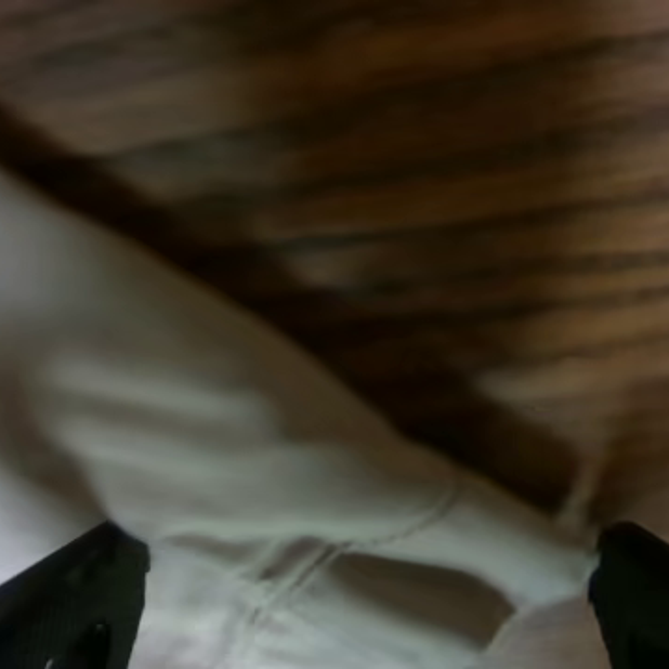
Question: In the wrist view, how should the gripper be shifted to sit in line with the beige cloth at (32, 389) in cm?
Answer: left: 4.5 cm, up: 3.1 cm

